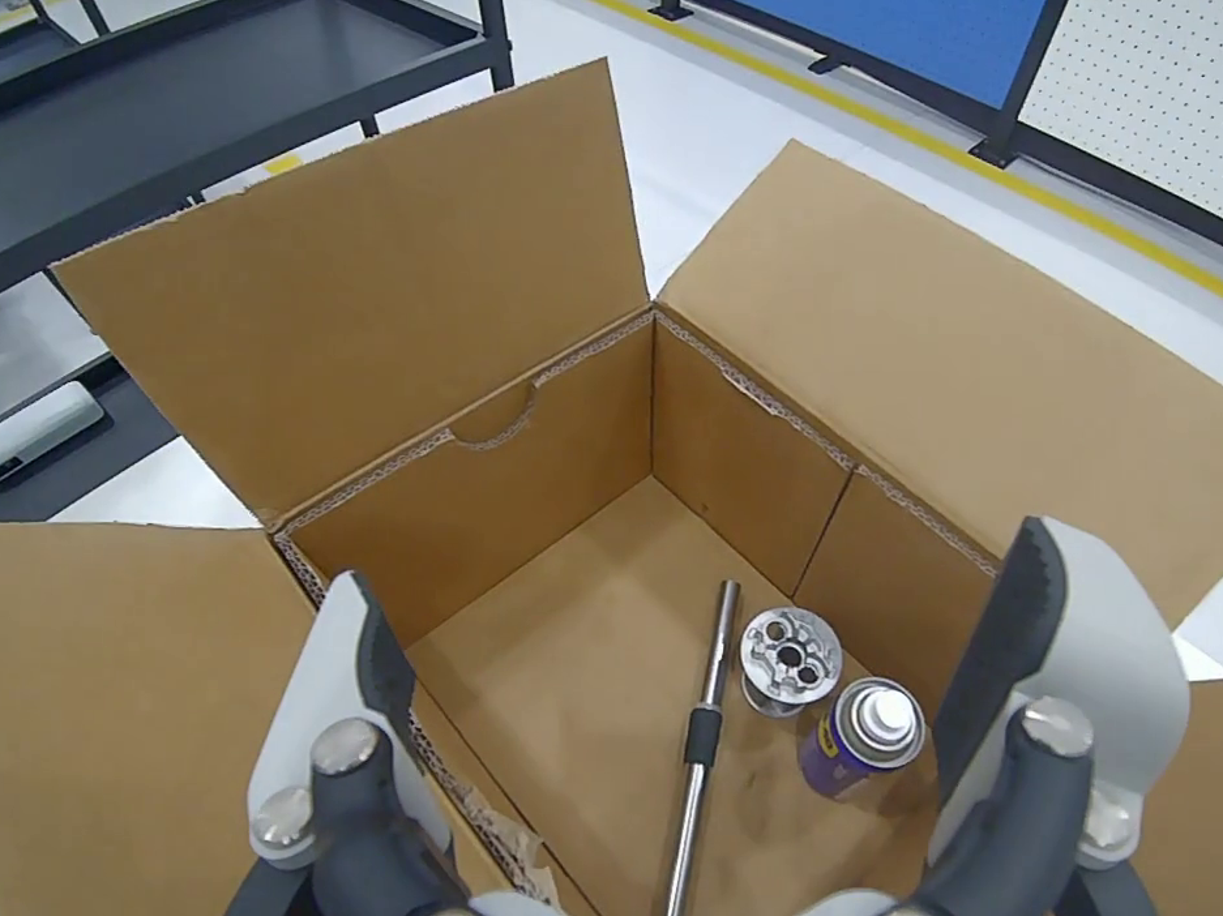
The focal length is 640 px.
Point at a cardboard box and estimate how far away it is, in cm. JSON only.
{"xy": [419, 350], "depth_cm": 28.9}
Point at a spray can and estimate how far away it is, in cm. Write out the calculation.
Position in the image: (871, 732)
Edge pixels: (839, 694), (876, 774)
Apparent size = sqrt((876 - 839)^2 + (774 - 694)^2) = 88 px
True size: about 4.1 cm
Depth = focal length * true size / apparent size = 640 * 4.1 / 88 = 29.8 cm
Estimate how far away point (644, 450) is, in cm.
44.8
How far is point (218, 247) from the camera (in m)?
0.220
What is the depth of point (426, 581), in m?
0.373
